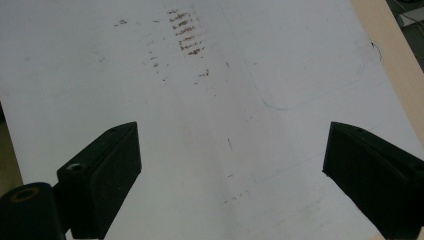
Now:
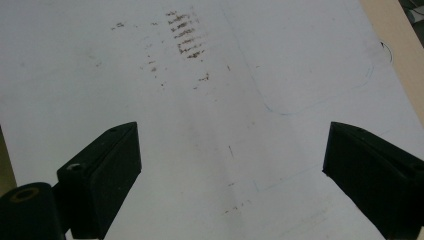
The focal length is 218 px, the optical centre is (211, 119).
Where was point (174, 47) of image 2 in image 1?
[175, 44]
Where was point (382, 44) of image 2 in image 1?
[372, 44]
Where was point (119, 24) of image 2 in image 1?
[122, 21]
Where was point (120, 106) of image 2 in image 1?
[123, 100]
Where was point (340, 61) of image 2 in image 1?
[333, 59]
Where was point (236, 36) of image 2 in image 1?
[235, 34]
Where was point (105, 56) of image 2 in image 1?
[108, 52]
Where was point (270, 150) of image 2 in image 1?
[267, 143]
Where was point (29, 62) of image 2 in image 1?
[34, 56]
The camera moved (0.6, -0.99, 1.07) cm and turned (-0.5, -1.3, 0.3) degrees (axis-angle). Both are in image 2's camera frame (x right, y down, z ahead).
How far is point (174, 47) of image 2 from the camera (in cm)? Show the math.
Match in image 1: (175, 44)
Lens distortion: small
Without the rotation = (175, 44) rotated by (0.5, 1.3, -0.3) degrees = (180, 42)
Disparity in x = 180 - 174 = 6 px, too small to triangulate
Estimated depth ≈ 28.1 cm
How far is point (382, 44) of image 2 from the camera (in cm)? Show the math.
Match in image 1: (372, 44)
Lens distortion: small
Without the rotation = (372, 44) rotated by (0.5, 1.3, -0.3) degrees = (380, 40)
Disparity in y = 40 - 44 = -4 px, too small to triangulate
Estimated depth ≈ 32.4 cm
